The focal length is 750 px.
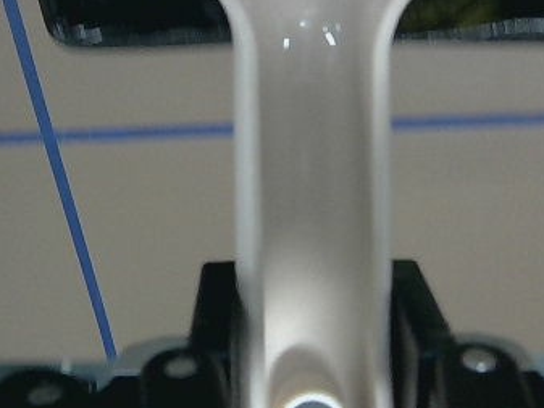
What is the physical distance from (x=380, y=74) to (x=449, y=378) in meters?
0.063

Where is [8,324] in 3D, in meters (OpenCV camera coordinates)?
(-0.233, 0.107, 0.663)

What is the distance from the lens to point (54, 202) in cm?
58.0

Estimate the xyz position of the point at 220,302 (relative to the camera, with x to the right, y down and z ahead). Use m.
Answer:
(-0.009, 0.017, 0.134)

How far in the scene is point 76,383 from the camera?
0.107 metres

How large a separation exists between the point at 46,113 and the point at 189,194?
4.73 inches

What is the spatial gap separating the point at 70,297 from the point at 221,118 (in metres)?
0.224

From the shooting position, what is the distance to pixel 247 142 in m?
0.147

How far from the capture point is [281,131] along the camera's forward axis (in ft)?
0.483

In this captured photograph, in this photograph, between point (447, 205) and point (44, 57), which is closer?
point (44, 57)

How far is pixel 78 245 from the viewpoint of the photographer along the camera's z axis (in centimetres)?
60.4

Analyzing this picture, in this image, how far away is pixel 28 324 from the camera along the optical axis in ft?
2.168

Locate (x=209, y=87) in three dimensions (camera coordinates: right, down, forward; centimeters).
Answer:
(-4.3, -8.0, 50.9)

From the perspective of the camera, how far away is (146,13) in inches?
16.07

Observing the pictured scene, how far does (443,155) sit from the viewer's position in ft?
1.747

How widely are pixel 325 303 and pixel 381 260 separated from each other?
0.014 meters

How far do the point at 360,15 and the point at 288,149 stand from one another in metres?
0.031

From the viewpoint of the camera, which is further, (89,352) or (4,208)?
(89,352)

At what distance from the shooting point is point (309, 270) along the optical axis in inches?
5.85

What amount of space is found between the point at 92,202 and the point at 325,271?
1.479 feet

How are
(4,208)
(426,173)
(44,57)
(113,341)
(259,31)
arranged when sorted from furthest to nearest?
(113,341) > (4,208) > (426,173) > (44,57) > (259,31)

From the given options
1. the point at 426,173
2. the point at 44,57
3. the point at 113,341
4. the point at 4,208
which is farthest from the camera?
the point at 113,341

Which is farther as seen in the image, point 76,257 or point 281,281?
point 76,257
